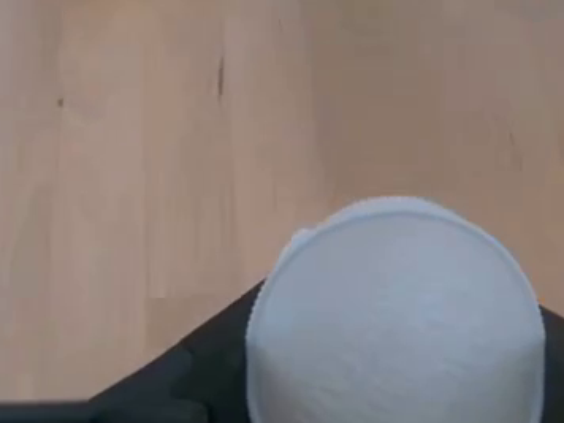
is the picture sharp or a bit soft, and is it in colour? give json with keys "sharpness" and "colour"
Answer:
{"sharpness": "a bit soft", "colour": true}
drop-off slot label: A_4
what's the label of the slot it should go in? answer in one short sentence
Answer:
it should go in slot A_4.
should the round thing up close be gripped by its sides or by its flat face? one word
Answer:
sides
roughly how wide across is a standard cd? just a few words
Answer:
about 12 centimetres
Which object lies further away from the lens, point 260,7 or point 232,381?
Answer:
Point 260,7
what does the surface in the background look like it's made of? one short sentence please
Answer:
it looks like it's made of light-coloured wood.
